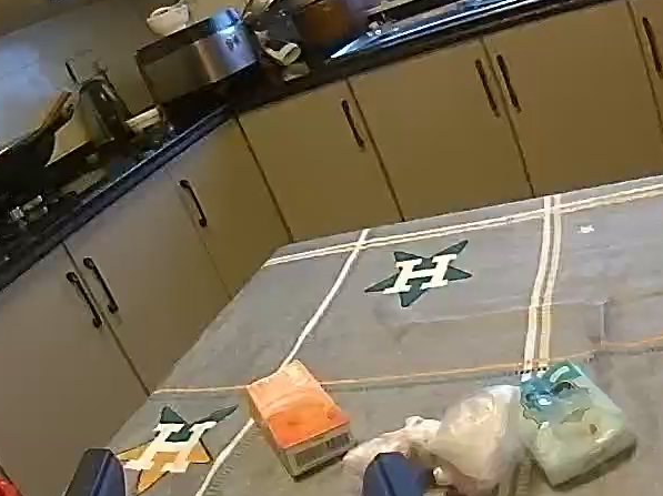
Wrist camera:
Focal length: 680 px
In the robot's view, is the orange box @ (294,418) narrower than 10 cm? Write 1 for yes and 0 for no. 1
To get to the orange box @ (294,418), must the green packet move right or left in the picture? Left
